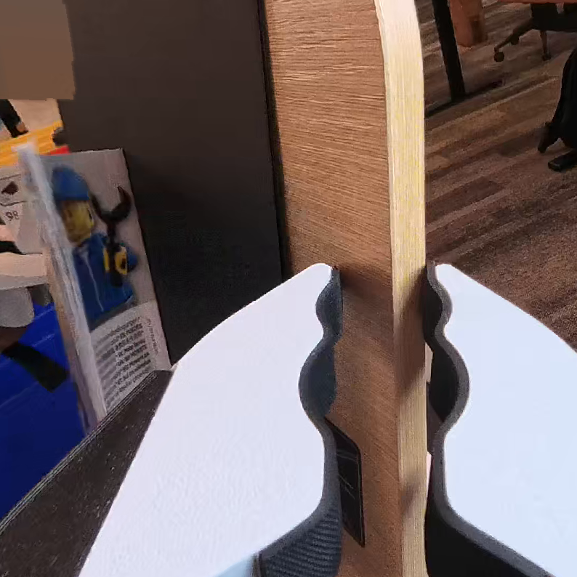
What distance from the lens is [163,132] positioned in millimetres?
215

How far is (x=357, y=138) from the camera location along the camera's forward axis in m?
0.127

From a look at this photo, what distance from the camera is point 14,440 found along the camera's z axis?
0.545 meters

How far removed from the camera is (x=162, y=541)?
2.78 inches

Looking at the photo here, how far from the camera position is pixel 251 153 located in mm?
166

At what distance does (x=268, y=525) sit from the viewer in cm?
7.1

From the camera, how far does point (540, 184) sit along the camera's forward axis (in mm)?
2225

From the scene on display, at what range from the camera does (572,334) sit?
1468 millimetres
